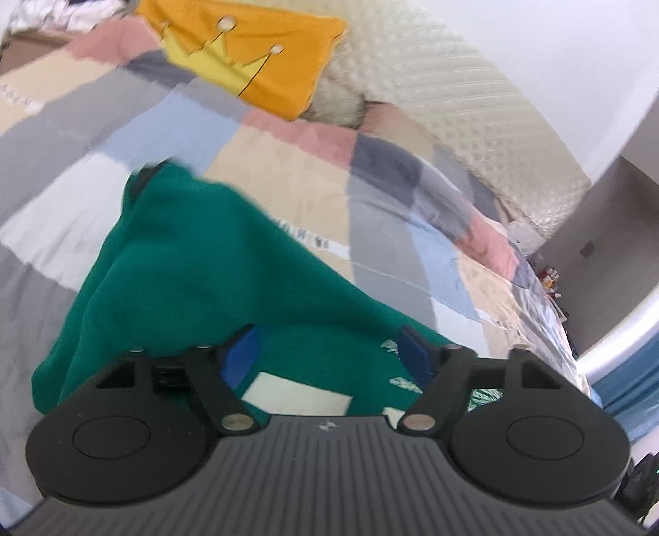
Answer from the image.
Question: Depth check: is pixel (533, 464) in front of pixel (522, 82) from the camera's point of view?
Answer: yep

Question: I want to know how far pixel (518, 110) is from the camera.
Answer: It's roughly 33.8 inches from the lens.

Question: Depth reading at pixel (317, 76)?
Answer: It's roughly 29.4 inches from the lens.

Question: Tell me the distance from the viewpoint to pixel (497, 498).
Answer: Depth: 1.4 inches.

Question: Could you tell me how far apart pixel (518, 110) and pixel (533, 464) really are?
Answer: That's roughly 46.5 inches.

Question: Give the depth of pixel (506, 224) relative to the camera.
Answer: Looks like 39.6 inches.

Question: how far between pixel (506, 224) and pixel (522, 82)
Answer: approx 21.6 inches

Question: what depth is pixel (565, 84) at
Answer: It's about 31.6 inches away.

